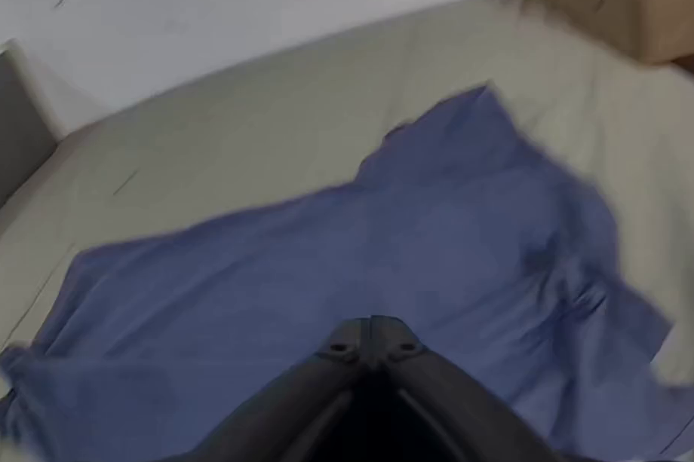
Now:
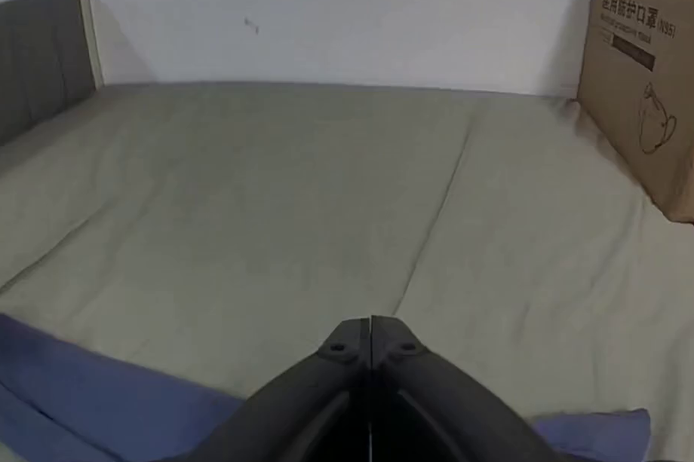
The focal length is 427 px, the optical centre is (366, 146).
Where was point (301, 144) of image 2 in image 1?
[245, 119]
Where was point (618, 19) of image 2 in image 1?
out of view
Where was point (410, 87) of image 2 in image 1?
[348, 30]
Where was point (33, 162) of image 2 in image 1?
[12, 230]
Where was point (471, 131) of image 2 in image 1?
[412, 49]
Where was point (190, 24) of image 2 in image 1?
[120, 48]
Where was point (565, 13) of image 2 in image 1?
out of view
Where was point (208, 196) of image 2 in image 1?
[163, 198]
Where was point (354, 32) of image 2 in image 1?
out of view
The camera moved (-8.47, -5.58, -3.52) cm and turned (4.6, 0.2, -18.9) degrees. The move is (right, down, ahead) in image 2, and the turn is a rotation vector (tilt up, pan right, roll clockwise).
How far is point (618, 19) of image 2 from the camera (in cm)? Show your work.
Match in image 1: out of view, so can't triangulate
Depth: about 82.3 cm
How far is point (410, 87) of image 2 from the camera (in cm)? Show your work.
Match in image 1: (348, 30)
Lens distortion: small
Without the rotation = (348, 30) rotated by (-4.6, -0.2, 18.9) degrees = (379, 66)
Disparity in x = 379 - 410 = -31 px
Pixels from centre = 379 - 366 = 13 px
Depth = (focal length * move right - pixels from centre * move ahead) / disparity = (427 * (-8.47) - 13 * (-3.52)) / (-31) = (-3616.69 - (-45.76)) / (-31) = -3570.93 / (-31) = 115.2 cm
